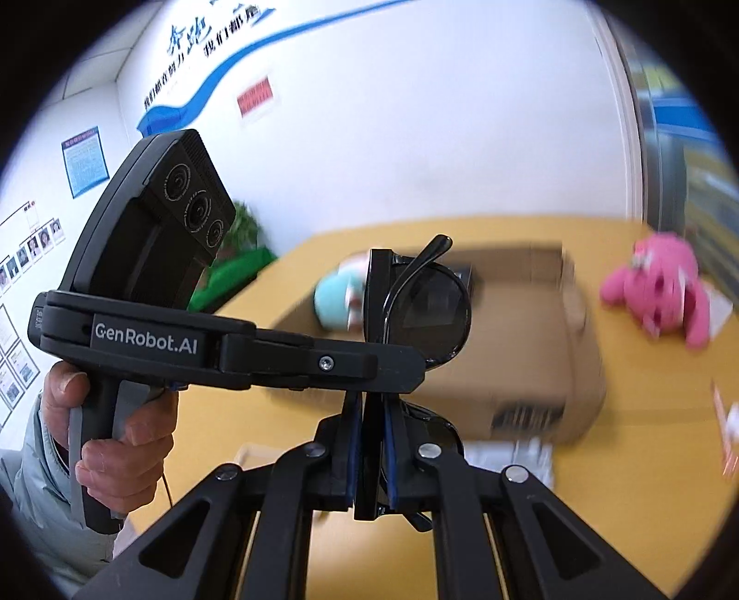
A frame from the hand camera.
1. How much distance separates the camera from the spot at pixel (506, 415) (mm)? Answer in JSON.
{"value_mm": 235}
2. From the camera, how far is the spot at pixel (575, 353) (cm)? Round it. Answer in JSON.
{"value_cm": 26}
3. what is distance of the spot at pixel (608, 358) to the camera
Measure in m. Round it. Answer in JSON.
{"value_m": 0.28}
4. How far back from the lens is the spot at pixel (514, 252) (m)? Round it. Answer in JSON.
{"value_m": 0.47}
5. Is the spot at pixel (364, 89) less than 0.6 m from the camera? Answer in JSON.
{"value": false}
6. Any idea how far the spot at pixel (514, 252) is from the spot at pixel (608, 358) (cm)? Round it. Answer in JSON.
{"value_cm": 26}
